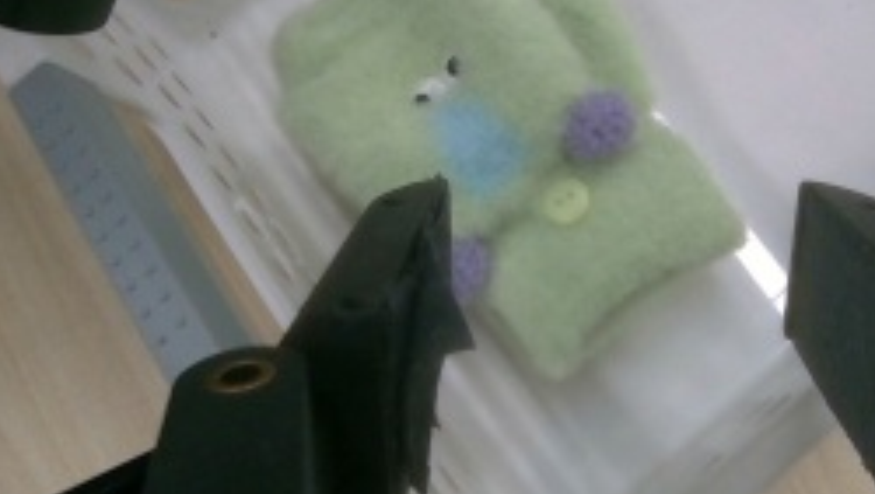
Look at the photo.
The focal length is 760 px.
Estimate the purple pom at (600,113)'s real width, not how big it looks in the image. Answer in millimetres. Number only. 15
